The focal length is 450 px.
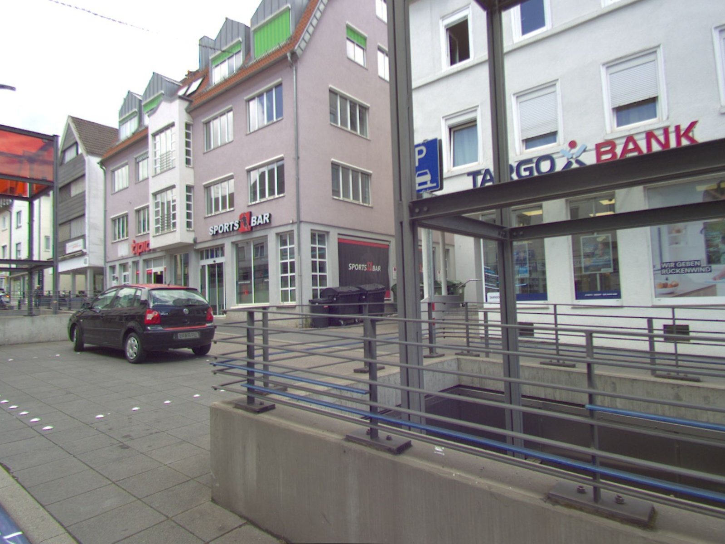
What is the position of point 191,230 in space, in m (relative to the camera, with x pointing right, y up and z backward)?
(-8.25, 1.97, -21.35)

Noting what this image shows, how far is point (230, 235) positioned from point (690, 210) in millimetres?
17976

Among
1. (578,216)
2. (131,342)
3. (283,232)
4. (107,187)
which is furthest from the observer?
(107,187)

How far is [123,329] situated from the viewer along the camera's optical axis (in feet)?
26.8

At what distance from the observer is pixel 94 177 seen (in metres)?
30.2

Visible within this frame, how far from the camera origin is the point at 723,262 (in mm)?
9478

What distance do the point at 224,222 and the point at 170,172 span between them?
4.45m

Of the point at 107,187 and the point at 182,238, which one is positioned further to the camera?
the point at 107,187

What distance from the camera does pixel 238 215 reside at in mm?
19188

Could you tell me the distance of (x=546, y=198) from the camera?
11.4 meters

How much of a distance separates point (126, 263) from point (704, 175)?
26.5 metres

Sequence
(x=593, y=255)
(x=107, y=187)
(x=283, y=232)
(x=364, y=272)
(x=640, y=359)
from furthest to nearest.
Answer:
(x=107, y=187) > (x=364, y=272) > (x=283, y=232) > (x=593, y=255) > (x=640, y=359)

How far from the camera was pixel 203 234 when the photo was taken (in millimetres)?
20783

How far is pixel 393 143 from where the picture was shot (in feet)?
9.83

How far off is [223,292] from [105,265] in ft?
50.2

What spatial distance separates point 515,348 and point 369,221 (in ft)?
34.1

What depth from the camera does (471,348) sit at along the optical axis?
36.1ft

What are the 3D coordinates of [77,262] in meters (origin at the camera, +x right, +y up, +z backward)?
(-20.03, 0.65, -30.51)

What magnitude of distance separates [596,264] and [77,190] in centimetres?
3367

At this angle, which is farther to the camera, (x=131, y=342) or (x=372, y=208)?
(x=372, y=208)

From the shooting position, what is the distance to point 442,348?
11.1m

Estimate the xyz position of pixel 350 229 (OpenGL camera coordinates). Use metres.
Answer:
(-0.54, 1.74, -19.06)

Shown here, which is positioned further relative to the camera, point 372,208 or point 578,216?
point 372,208
